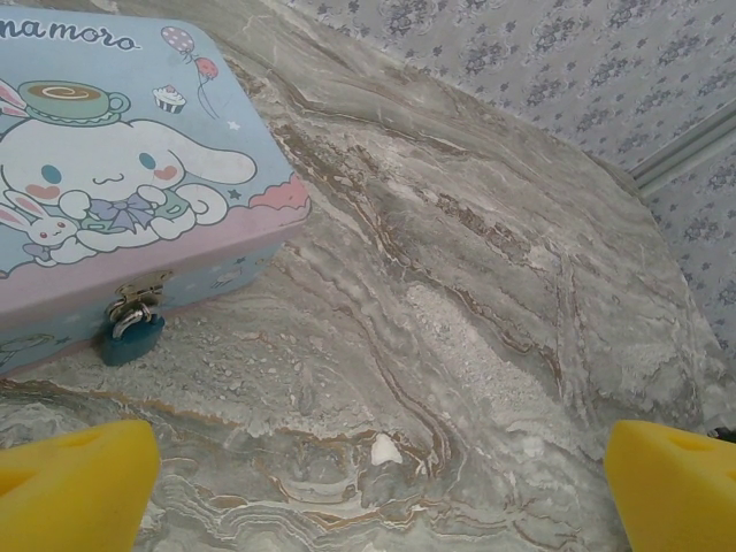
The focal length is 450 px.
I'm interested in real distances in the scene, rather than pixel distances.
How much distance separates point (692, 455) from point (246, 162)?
0.20m

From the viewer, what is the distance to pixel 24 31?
0.595 ft

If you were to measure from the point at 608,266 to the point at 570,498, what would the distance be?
31.3cm

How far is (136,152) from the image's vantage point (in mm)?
184

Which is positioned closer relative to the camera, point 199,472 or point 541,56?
point 199,472

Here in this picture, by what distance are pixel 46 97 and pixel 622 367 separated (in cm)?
50.2

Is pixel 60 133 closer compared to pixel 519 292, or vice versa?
pixel 60 133

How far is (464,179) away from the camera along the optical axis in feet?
1.51

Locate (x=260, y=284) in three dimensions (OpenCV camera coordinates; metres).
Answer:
(-0.069, 0.005, 0.276)

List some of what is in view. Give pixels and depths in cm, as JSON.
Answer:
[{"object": "padlock", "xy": [132, 337], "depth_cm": 19.7}]

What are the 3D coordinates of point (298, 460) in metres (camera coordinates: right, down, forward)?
(-0.040, 0.097, 0.238)

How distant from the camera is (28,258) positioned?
14.5 centimetres

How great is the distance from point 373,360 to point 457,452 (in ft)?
0.27

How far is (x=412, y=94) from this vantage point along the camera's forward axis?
0.48m

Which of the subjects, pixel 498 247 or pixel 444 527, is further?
pixel 498 247

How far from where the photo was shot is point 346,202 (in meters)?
0.35

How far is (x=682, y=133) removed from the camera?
0.73 meters

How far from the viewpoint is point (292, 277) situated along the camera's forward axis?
0.29 metres
